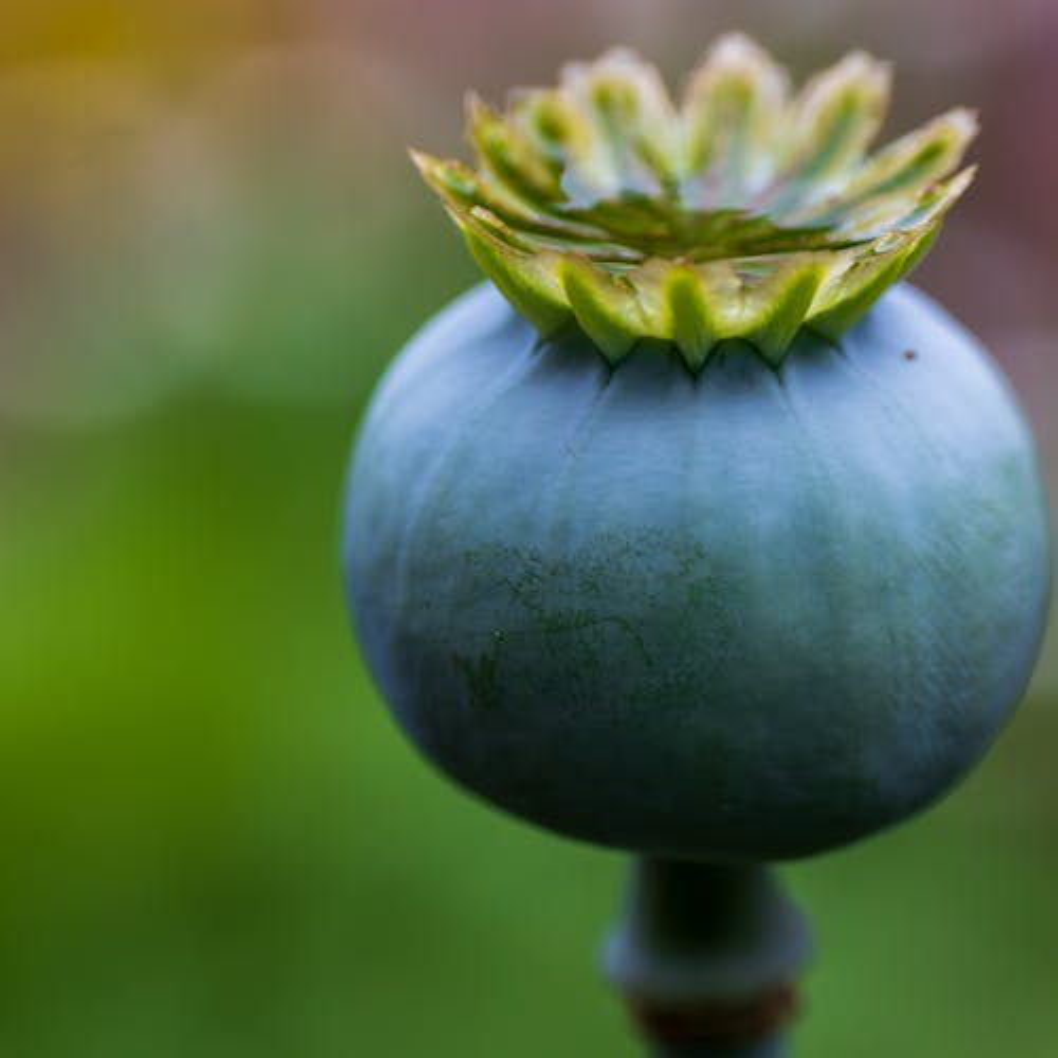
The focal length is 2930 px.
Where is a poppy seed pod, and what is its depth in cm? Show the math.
Location: (699, 470)
Opposite edges: (712, 51), (712, 858)
Size in pixels = 858 - 51 = 807 px
True size ≈ 4.5 cm
Distance = focal length × true size / size in pixels = 2930 × 4.5 / 807 = 16.3 cm
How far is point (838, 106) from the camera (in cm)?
17.9
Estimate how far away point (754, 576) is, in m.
0.16
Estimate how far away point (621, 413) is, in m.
0.16
